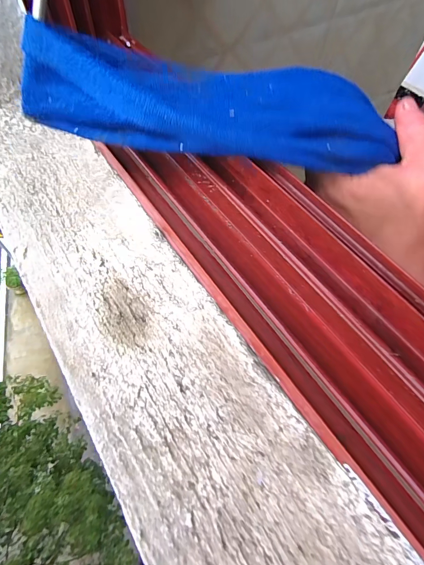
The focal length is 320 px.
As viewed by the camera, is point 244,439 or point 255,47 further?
point 255,47

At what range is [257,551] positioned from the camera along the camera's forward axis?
13.7 centimetres

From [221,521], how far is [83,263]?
15.9cm

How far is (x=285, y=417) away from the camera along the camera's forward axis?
0.157 m

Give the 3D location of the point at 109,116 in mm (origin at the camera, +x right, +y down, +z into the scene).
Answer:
(-58, -95, 175)

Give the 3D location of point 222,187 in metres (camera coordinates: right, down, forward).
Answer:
(0.007, -0.063, 0.204)

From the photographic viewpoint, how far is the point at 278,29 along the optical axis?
2.028ft

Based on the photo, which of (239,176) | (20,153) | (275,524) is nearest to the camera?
(275,524)

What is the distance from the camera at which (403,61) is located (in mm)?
970

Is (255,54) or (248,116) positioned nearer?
(248,116)

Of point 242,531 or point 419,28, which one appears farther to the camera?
point 419,28

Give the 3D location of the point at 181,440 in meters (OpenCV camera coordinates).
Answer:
(-0.015, 0.077, 0.157)

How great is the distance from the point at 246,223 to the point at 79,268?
0.111 meters

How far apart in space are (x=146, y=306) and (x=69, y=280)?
56mm

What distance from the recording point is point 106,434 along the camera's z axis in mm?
161

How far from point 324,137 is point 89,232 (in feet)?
0.531

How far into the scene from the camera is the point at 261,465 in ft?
0.488

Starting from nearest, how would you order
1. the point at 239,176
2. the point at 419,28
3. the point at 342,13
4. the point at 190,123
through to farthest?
1. the point at 190,123
2. the point at 239,176
3. the point at 342,13
4. the point at 419,28

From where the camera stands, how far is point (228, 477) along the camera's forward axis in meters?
0.149

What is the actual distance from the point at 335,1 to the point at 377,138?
2.340 ft

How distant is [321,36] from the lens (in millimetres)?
707

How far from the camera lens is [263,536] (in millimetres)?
138

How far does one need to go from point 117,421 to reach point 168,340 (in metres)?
0.048
